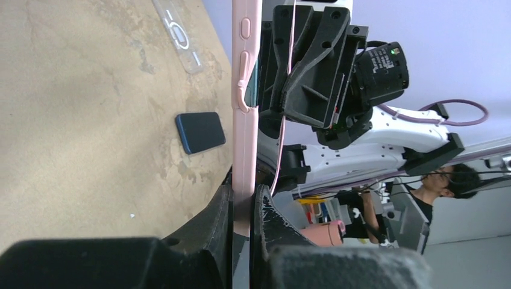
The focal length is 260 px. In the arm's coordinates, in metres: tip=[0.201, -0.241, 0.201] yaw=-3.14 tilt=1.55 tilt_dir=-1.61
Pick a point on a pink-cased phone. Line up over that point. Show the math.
Pink-cased phone: at (241, 176)
Going straight down, the gripper lands at: (43, 245)
Gap right in the image: about -0.026 m (measured parallel to the ground, though from here the point appears right of the landing spot)
Gap up in the image: about -0.009 m (measured parallel to the ground, though from here the point appears above the landing spot)
Image right, in the arm's axes = (cos(yaw), sin(yaw)) = (cos(-3.14), sin(-3.14)) = (-1.000, -0.002)
Image up, in the arm's axes = (-sin(yaw), cos(yaw)) = (0.002, -1.000)
Move = gap right * image right + gap up * image up = -0.026 * (-1.000, -0.002) + (-0.009) * (0.002, -1.000) = (0.026, 0.009) m
Goal = tip + move = (0.201, -0.241) + (0.026, 0.009) = (0.227, -0.232) m
Distance to move = sqrt(0.026^2 + 0.009^2) = 0.028 m
Lined up before the move (within 0.02 m)? 0.028 >= 0.02, so no
